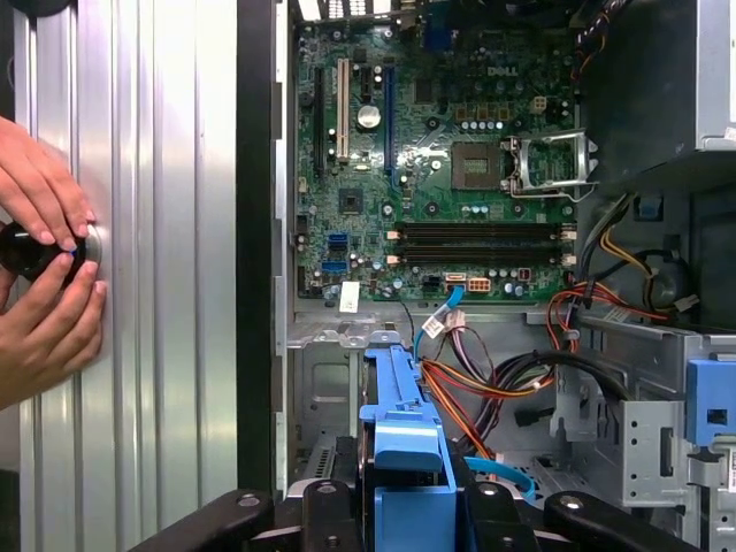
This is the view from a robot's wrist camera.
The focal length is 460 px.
the spot at pixel (169, 143) distance to camera (cm): 42.3
measured depth of the spot at pixel (572, 123) (cm): 39.3
closer to viewer the spot at pixel (626, 381) vs the spot at pixel (40, 30): spot at pixel (626, 381)
more distant: the spot at pixel (102, 53) or the spot at pixel (637, 138): spot at pixel (102, 53)
